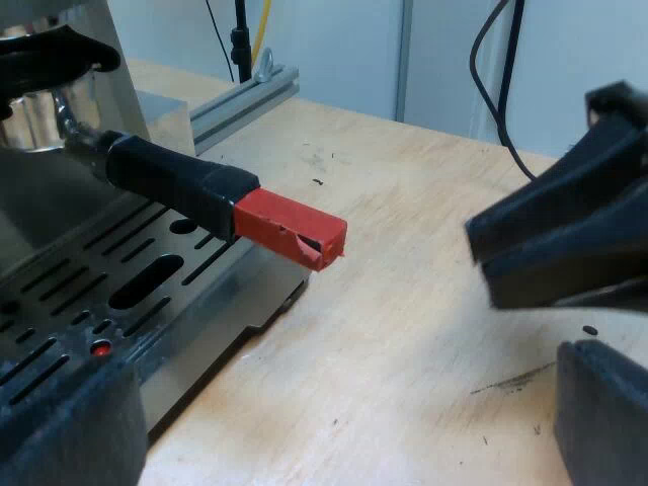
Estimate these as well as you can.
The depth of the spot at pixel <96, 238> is 40.3 centimetres.
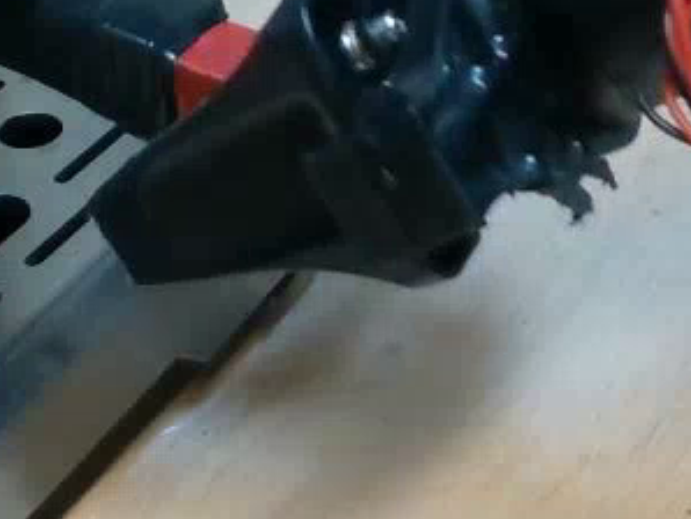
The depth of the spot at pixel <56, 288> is 36.2 centimetres.
